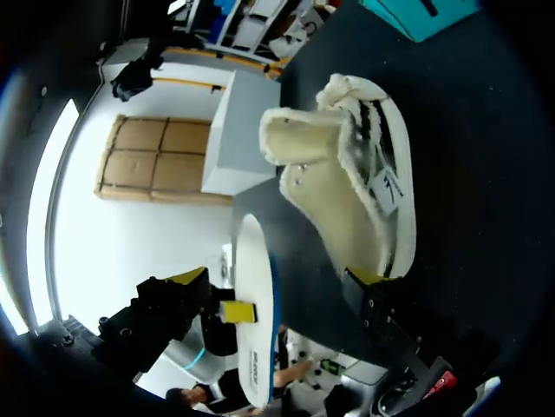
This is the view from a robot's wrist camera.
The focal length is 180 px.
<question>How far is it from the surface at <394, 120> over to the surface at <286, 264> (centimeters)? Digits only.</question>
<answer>31.0</answer>
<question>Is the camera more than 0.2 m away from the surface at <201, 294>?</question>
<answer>No</answer>
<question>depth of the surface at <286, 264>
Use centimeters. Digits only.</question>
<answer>35.5</answer>
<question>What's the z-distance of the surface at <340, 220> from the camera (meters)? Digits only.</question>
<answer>0.185</answer>
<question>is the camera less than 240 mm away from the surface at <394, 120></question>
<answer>Yes</answer>
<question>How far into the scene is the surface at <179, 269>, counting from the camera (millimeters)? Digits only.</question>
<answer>1305</answer>
